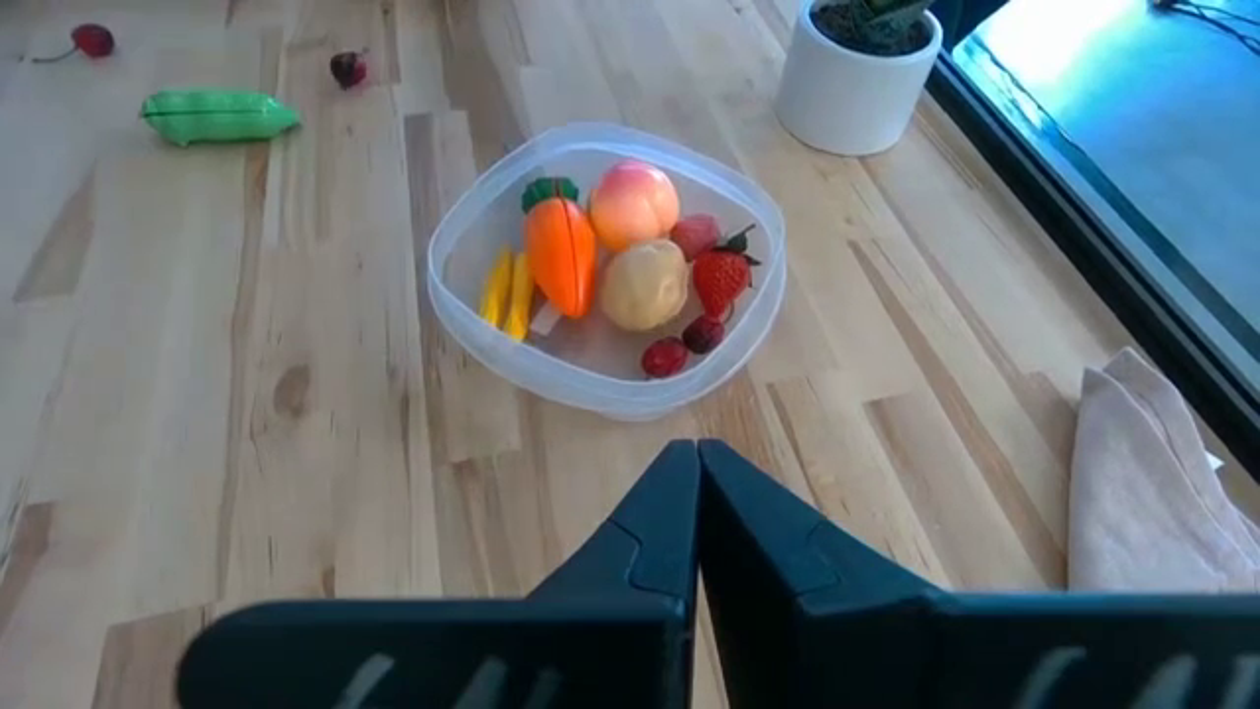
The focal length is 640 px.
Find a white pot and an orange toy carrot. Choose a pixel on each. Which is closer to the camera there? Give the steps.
White pot: pixel (851, 91), depth: about 45.0 cm
Orange toy carrot: pixel (558, 225), depth: about 34.9 cm
Depths: 34.9 < 45.0
Closer: orange toy carrot
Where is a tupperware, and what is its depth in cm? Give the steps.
Pixel: (575, 363)
Edge pixels: (459, 200), (761, 340)
Apparent size = sqrt((761 - 459)^2 + (340 - 200)^2) = 333 px
Real size: about 19.9 cm
Depth = focal length * real size / apparent size = 640 * 19.9 / 333 = 38.2 cm
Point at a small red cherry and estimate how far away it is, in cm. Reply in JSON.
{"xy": [89, 36], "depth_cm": 47.0}
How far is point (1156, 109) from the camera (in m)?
2.063
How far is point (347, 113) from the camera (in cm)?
46.2
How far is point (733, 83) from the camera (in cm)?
52.7
